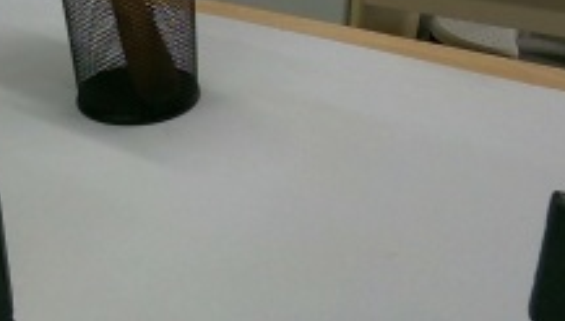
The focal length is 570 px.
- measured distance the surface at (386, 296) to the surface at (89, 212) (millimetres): 144
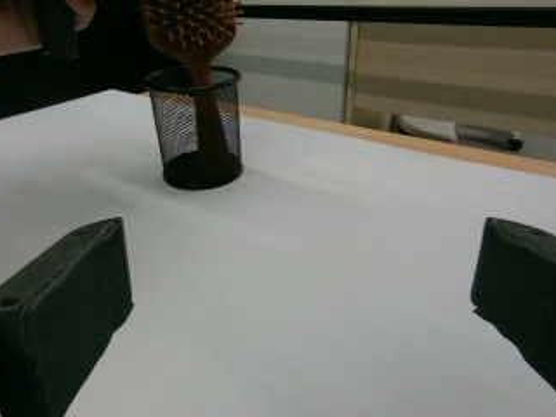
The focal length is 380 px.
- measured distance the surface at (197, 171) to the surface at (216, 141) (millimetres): 34
